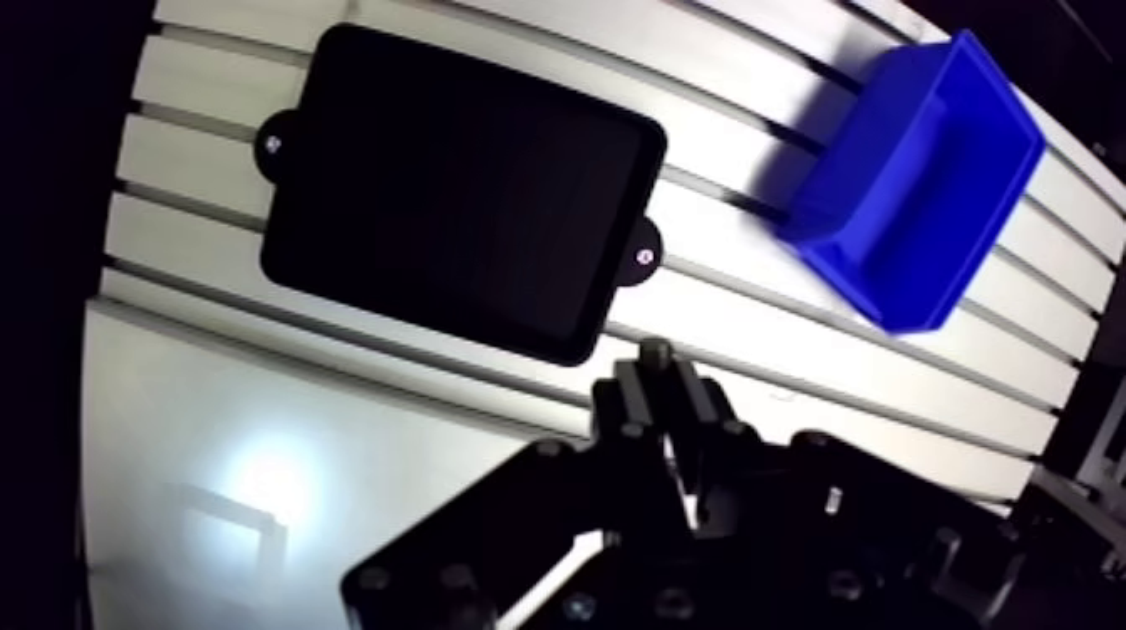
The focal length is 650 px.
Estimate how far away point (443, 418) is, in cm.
38.5
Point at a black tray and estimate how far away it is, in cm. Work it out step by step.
Location: (454, 191)
Edges: (409, 321), (485, 61)
Size in pixels = √((485 - 409)² + (321 - 61)²) = 271 px
Real size ≈ 15.0 cm
Distance from the camera = focal length · real size / size in pixels = 650 · 15.0 / 271 = 36.0 cm
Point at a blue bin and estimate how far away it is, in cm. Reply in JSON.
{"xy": [914, 183], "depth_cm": 38.0}
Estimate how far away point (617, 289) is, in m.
0.364
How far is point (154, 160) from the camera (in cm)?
32.9
